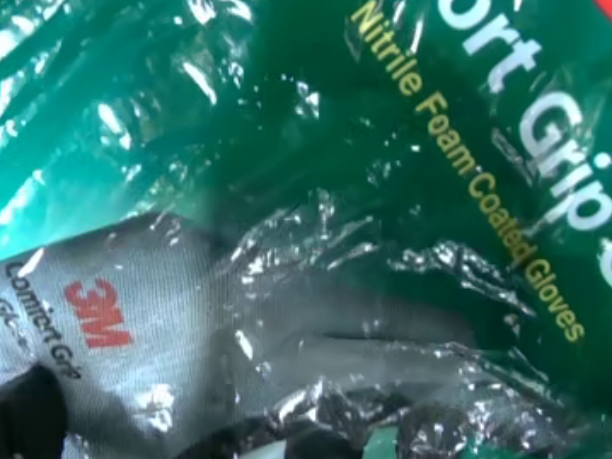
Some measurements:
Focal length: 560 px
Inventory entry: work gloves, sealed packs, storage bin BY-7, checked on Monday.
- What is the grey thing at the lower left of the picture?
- It is a grey knitted fabric glove seen through clear plastic.
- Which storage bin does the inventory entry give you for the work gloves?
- The entry gives storage bin BY-7.
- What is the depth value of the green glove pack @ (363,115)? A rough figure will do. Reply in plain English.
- In camera coordinates, the green glove pack @ (363,115) has a depth of 81 millimetres.
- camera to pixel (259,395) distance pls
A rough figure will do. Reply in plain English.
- From the viewpoint of this photo, pixel (259,395) is 95 millimetres away.
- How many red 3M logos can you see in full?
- I can see one red 3M logo.
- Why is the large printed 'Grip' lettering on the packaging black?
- It's white, not black.
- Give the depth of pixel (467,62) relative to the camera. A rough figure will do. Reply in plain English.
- The camera is separated from pixel (467,62) by 77 millimetres.
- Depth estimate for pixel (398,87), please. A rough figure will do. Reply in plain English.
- In camera coordinates, pixel (398,87) has a depth of 79 millimetres.
